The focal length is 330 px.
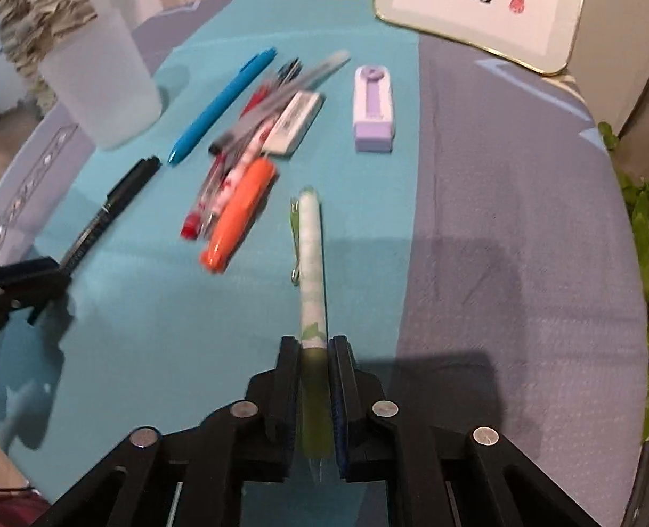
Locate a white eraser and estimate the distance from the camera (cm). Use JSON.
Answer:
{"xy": [293, 122], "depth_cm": 18.0}

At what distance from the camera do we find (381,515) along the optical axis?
0.099 metres

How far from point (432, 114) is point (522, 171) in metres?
0.068

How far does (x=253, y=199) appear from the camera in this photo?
0.158 m

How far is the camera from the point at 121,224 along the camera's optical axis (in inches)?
6.79

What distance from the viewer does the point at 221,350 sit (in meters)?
0.134

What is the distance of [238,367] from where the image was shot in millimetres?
131

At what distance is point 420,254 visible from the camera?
14.6 cm

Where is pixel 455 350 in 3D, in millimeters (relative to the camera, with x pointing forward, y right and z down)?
(125, 54, 36)

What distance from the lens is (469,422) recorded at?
0.365 feet

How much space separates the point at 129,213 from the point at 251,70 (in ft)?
0.473

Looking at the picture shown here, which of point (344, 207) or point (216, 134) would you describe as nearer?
point (344, 207)

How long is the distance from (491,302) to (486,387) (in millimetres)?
38

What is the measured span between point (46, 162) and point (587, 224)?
0.435 meters

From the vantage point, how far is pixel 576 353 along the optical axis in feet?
0.379

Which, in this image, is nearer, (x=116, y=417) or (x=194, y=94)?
(x=116, y=417)

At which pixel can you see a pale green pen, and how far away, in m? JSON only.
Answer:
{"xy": [310, 266], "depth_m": 0.140}

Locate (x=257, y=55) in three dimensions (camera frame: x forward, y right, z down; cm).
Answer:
(23.1, -5.5, -17.4)

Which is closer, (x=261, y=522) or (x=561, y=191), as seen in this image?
(x=261, y=522)
